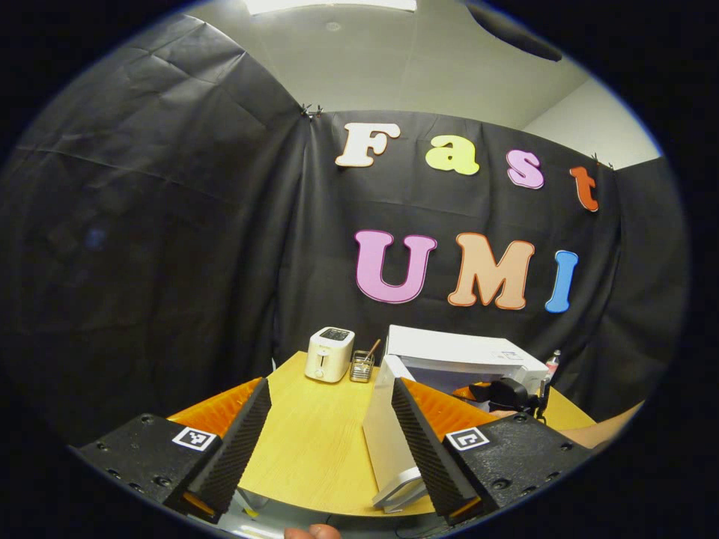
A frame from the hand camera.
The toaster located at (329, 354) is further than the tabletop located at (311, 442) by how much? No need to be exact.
about 28 centimeters
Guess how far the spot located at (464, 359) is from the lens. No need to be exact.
about 46 centimeters
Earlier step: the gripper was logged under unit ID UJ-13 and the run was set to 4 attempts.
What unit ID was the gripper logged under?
The gripper was logged under unit ID UJ-13.
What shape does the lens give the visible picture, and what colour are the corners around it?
Round fisheye view, black corners
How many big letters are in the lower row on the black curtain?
There are three letters in the lower row.
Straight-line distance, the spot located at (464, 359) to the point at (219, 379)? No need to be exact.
about 76 centimeters
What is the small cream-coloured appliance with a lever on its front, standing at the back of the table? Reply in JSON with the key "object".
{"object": "toaster"}
